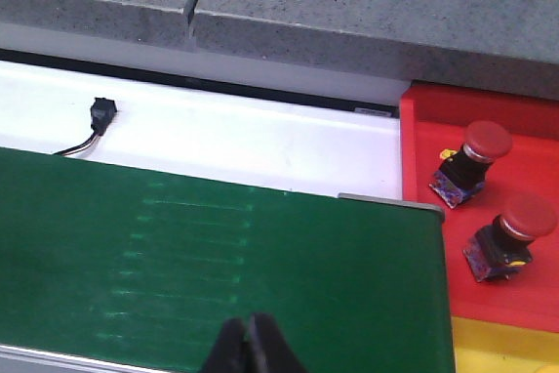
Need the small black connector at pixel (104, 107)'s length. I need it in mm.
Approximately 34 millimeters.
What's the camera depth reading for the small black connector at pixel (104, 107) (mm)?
Approximately 484 millimeters.
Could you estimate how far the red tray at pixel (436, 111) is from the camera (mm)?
Approximately 491 millimeters.
